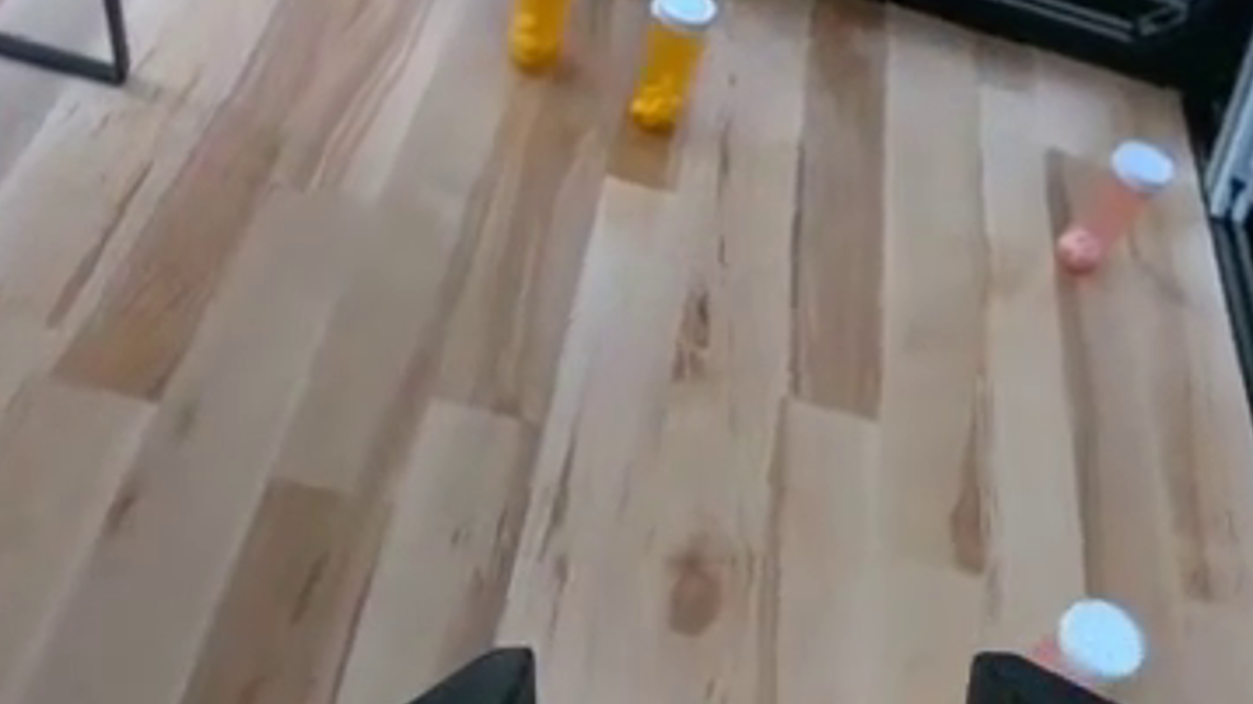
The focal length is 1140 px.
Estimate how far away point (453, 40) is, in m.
0.536
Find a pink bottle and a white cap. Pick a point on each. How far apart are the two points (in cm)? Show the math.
Pink bottle: at (1139, 173), depth ≈ 51.1 cm
White cap: at (1100, 639), depth ≈ 36.3 cm
Gap in the image plane ≈ 20.8 cm
Depth gap = 51.1 − 36.3 = 14.8 cm
Straight-line distance = √(gap in the image plane² + depth gap²) = √(20.8² + 14.8²) = 25.5 cm
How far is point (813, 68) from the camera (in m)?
0.591
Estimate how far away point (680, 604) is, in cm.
40.5
